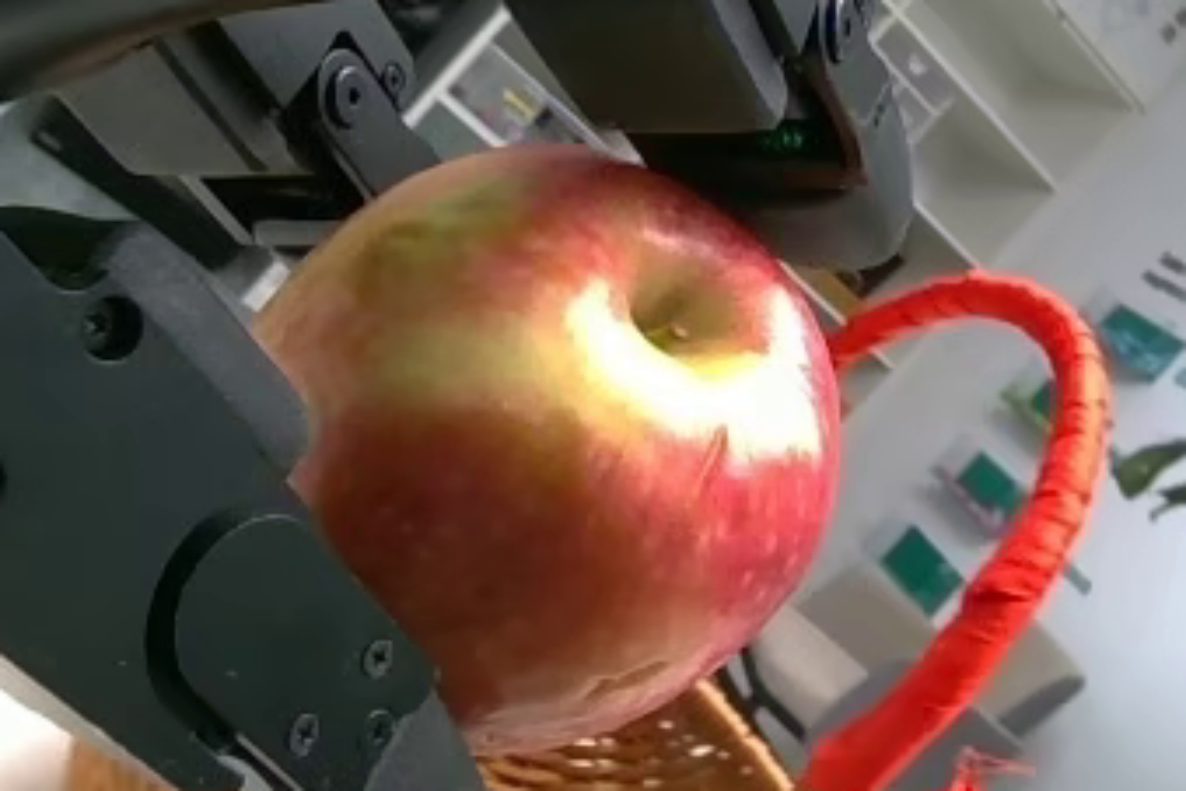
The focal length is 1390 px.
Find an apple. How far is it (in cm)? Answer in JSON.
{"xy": [561, 376], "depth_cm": 13.0}
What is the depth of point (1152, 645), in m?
3.04
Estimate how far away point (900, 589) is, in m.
3.64
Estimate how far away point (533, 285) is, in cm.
13.6
